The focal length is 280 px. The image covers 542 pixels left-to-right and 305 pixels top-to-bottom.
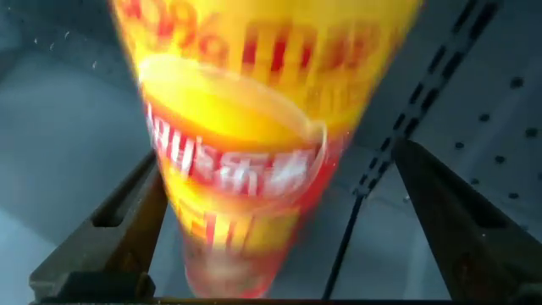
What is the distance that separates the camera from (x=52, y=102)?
0.33 m

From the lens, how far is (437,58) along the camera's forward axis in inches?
6.02

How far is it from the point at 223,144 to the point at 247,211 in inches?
1.04

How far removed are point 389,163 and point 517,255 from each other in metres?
0.15

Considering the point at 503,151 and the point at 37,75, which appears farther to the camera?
the point at 37,75

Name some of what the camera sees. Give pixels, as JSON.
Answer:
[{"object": "can", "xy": [253, 152]}]

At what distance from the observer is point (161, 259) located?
0.713ft

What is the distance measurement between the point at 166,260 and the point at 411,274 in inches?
7.50

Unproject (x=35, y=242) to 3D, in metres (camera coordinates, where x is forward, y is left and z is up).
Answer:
(0.219, 0.187, -0.068)

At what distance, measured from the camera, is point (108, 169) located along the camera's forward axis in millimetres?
275

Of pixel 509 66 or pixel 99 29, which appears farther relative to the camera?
pixel 99 29

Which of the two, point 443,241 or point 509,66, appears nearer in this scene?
point 443,241

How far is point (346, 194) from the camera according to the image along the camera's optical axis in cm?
25.4

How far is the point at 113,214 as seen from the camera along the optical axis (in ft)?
0.27

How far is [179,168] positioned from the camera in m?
0.08

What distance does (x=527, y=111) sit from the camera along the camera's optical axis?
0.15m

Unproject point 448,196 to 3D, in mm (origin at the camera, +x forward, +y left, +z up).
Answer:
(87, -55, -13)

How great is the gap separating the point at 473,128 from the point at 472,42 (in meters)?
0.05
